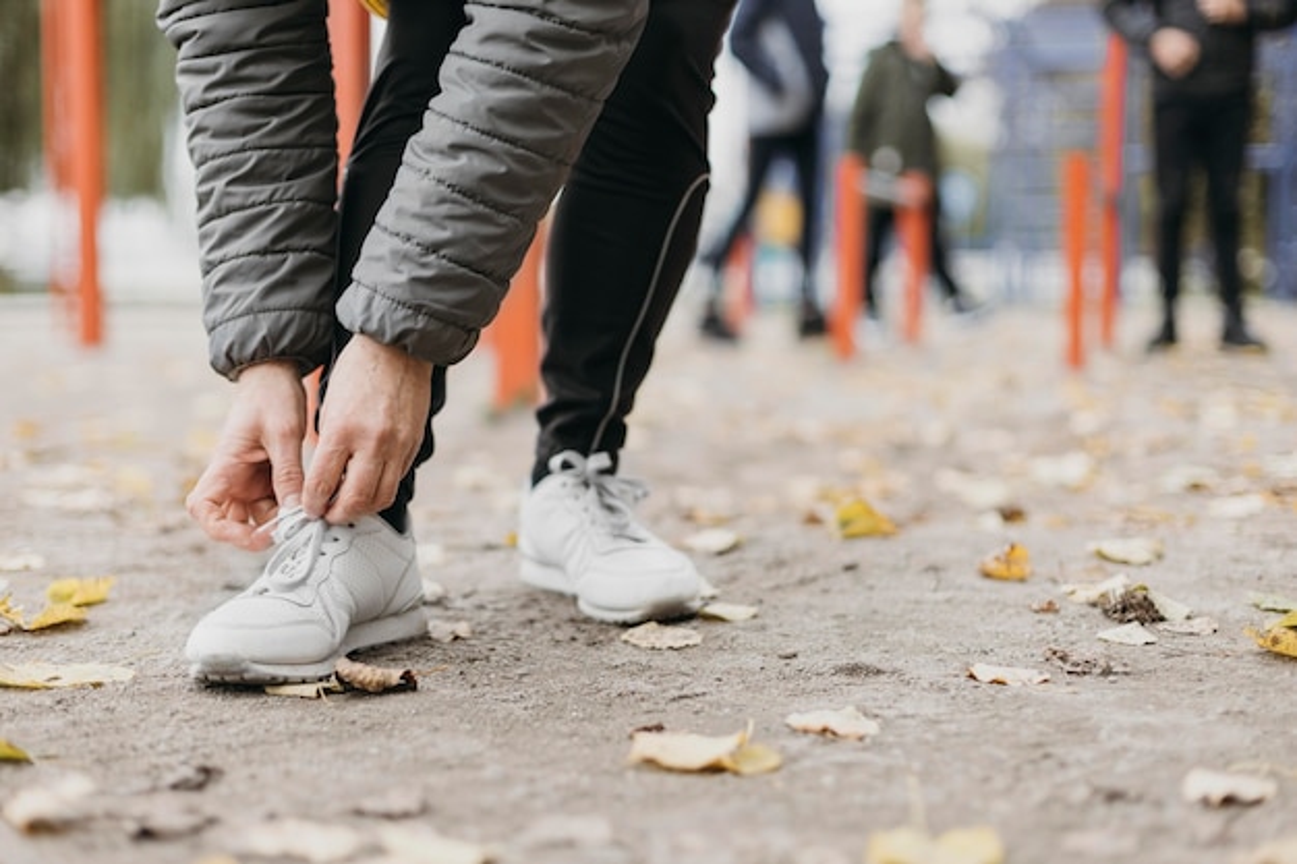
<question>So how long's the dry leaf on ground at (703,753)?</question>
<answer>Best guess, 12.4 centimeters.</answer>
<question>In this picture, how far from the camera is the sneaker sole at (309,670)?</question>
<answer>Somewhere near 203.2 centimeters.</answer>
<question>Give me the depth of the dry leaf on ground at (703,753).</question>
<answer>Roughly 179.6 centimeters.</answer>
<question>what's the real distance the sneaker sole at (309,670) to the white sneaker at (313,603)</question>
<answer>Roughly 6.3 centimeters.</answer>
